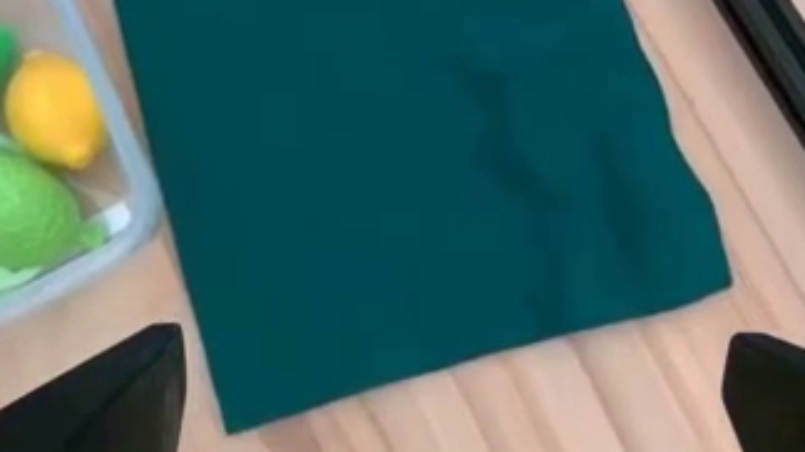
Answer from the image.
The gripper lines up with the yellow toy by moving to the left.
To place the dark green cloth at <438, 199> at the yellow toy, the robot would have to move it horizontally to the left in the image.
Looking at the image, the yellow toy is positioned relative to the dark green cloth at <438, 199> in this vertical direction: up.
